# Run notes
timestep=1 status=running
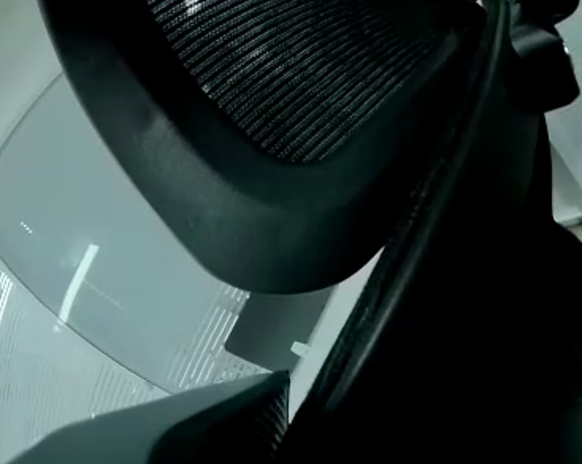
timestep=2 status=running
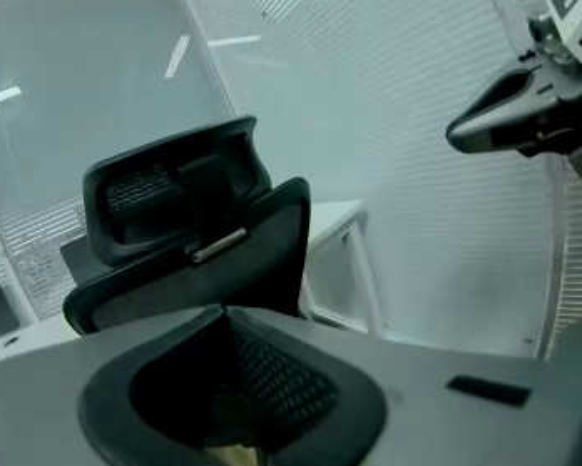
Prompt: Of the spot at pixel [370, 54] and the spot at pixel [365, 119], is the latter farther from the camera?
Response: yes

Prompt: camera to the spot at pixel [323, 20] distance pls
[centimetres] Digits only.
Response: 67.6

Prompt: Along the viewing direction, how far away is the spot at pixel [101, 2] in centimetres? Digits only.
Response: 71.1

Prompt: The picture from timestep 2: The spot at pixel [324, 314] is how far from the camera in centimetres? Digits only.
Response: 158.3

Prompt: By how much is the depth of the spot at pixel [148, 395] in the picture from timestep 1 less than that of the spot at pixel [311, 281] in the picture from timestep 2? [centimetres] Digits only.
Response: 86.2

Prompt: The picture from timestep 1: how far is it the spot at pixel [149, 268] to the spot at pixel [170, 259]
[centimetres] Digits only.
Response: 7.8

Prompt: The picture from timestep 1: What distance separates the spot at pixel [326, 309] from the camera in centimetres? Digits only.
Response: 79.7

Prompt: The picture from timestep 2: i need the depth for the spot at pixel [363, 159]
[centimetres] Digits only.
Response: 89.0

